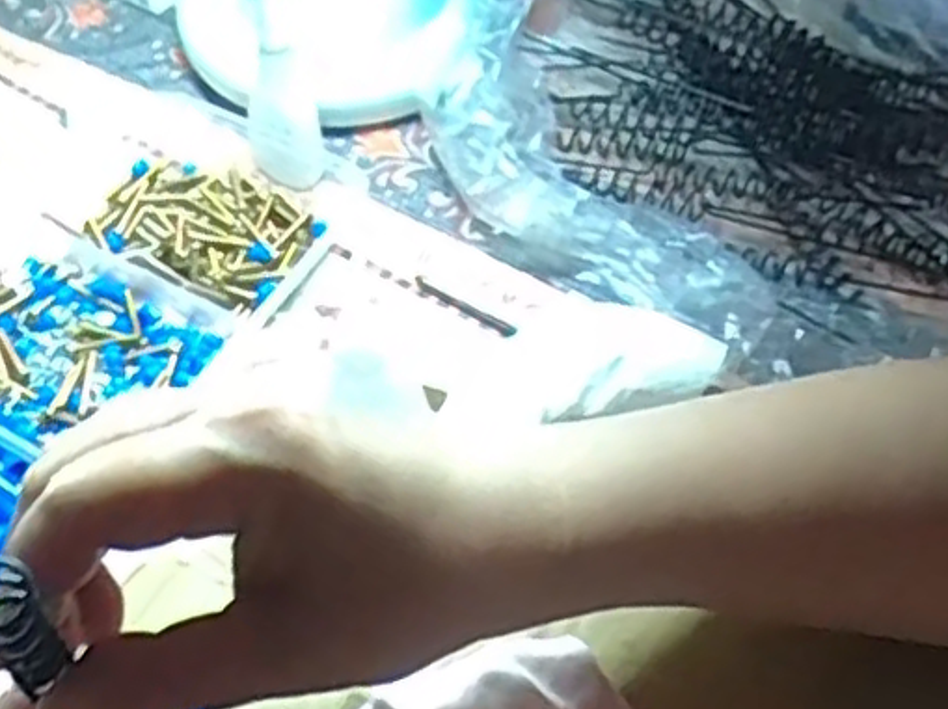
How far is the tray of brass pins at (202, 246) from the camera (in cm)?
43.1
